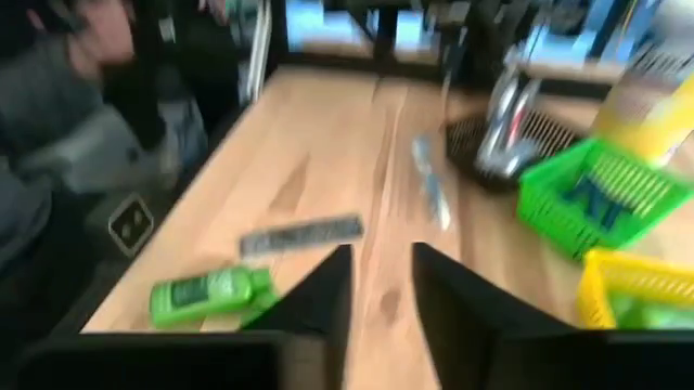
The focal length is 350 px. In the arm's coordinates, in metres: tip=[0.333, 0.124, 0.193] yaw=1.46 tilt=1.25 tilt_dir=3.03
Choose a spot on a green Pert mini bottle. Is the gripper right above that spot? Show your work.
Green Pert mini bottle: pixel (215, 293)
Going straight down, the gripper lands: below the picture
Error right in the picture ≈ -0.131 m
Error up in the picture ≈ 0.109 m
Picture right, in the arm's axes = (cos(yaw), sin(yaw)) = (cos(1.46), sin(1.46)) = (0.111, 0.994)
Picture up, in the arm's axes = (-sin(yaw), cos(yaw)) = (-0.994, 0.111)
Move = error right · picture right + error up · picture up = -0.131 · (0.111, 0.994) + 0.109 · (-0.994, 0.111) = (-0.123, -0.118) m
Target = tip + move = (0.333, 0.124) + (-0.123, -0.118) = (0.210, 0.006) m
Length of the move = √((-0.123)² + (-0.118)²) = 0.170 m
Lined up (within 0.02 m)? 0.170 ≥ 0.02, so no
